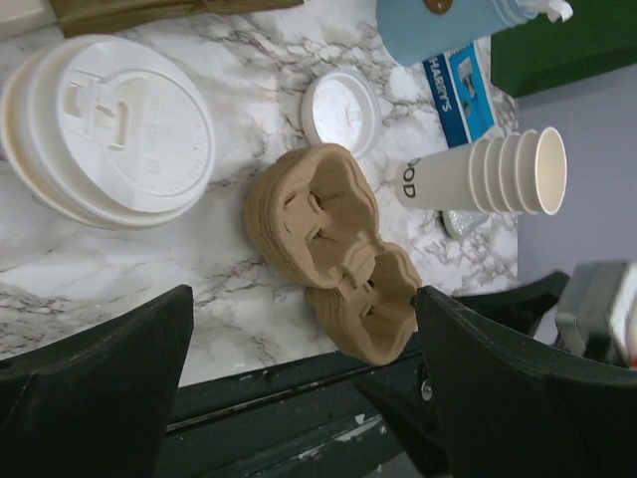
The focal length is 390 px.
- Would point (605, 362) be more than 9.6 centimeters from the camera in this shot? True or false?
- true
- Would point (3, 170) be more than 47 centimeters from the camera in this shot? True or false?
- false
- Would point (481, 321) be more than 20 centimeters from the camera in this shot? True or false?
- false
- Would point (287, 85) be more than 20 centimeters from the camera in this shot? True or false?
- true
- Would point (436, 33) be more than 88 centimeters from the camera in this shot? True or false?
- false
